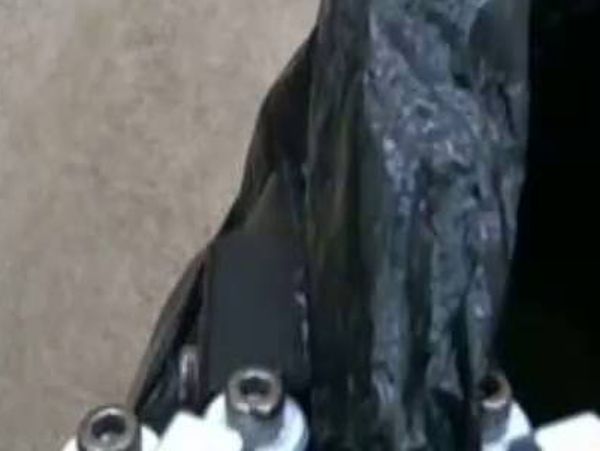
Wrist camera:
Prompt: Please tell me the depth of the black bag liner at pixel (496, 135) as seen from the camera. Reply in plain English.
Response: 10.9 cm, roughly.

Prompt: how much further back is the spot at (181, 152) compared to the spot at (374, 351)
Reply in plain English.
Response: Estimated 46.1 cm.

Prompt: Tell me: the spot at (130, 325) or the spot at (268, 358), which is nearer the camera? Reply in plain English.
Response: The spot at (268, 358), it seems.

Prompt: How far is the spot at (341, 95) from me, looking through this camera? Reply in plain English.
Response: It's about 11.1 cm away.

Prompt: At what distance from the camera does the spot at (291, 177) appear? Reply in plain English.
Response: 13.0 cm.

